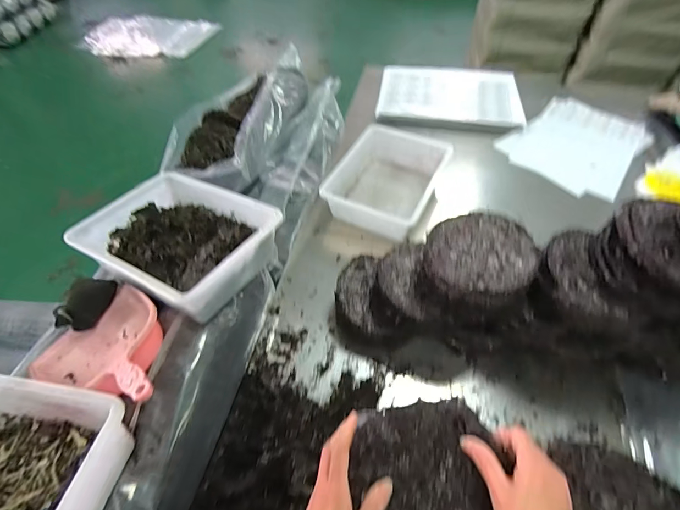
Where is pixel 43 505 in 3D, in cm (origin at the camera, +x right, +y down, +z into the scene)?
(-42.9, 36.3, 55.5)

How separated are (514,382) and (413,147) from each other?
730 mm

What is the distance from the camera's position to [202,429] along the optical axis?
673 millimetres

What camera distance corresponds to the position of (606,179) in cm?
122.8

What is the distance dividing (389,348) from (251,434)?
13.05 inches

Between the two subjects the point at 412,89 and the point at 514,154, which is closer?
the point at 514,154

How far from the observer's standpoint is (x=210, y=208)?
888 mm

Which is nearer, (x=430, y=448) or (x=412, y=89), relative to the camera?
(x=430, y=448)

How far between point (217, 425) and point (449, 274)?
51.6 centimetres

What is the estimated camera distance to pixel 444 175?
1246 millimetres

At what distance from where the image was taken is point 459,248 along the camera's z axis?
0.747m

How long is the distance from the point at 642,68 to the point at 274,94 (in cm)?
214.4

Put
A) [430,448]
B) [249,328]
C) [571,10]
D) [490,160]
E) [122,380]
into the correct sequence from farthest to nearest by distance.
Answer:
[571,10] → [490,160] → [249,328] → [122,380] → [430,448]

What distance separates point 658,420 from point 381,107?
3.973 ft

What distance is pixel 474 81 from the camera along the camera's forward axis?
5.040 ft

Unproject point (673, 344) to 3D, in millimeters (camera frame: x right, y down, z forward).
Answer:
(638, 171, 740)

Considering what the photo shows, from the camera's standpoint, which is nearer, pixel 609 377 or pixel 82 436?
pixel 82 436

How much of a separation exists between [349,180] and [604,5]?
1849 mm

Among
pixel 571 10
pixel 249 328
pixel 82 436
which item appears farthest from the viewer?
pixel 571 10

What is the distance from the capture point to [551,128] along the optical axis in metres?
1.386

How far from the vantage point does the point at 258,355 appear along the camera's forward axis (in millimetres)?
863

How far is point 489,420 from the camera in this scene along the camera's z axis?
781 millimetres

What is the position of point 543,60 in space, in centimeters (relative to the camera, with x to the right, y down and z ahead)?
(112.6, -107.4, 213.5)
